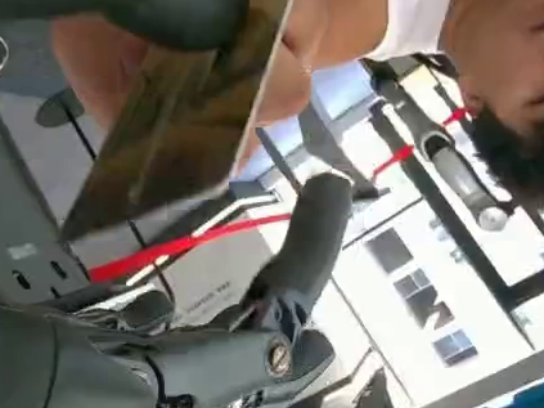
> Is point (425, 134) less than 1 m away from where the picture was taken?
nope
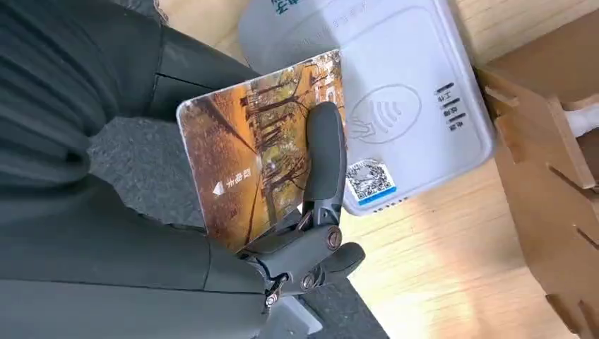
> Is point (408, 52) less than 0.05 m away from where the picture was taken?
nope
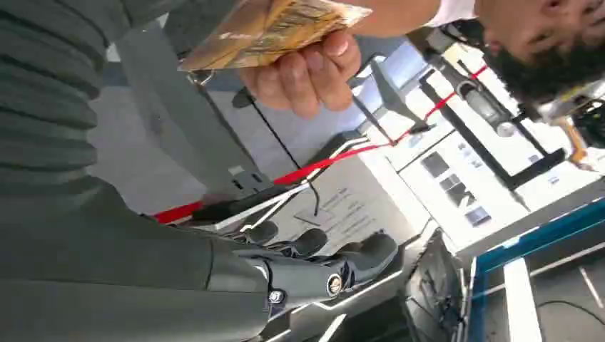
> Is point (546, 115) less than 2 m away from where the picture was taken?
yep
